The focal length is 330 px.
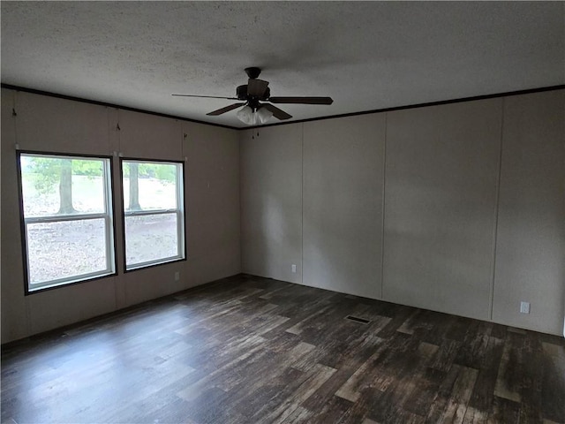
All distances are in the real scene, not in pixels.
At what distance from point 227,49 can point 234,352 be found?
107 inches

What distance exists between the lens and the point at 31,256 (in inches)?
141

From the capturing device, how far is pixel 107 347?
3.31 m

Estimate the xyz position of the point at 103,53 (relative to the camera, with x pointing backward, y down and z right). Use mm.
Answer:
(-2529, -1218, -1374)

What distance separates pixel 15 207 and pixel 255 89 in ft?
9.25

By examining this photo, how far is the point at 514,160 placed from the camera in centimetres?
367

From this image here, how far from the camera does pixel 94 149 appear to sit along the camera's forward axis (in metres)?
4.01

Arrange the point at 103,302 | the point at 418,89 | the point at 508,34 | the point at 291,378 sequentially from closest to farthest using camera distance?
1. the point at 508,34
2. the point at 291,378
3. the point at 418,89
4. the point at 103,302

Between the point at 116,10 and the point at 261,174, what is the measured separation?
3.98 metres

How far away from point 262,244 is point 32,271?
10.9ft

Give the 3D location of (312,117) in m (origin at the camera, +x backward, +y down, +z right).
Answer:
(-4.98, -1.44, 0.46)

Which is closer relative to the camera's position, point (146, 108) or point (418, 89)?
point (418, 89)

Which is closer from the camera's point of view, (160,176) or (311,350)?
(311,350)

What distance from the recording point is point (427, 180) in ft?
13.9

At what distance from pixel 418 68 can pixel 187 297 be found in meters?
4.11

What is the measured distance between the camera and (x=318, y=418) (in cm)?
232

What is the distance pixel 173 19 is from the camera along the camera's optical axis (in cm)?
202

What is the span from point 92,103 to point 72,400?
10.4 feet

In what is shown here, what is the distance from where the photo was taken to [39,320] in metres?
3.62

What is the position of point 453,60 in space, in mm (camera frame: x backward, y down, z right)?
(-2676, -1231, 1389)

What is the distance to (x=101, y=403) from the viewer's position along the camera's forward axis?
97.1 inches

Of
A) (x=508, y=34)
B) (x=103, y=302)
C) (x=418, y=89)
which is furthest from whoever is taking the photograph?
(x=103, y=302)

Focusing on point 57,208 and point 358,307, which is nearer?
point 57,208
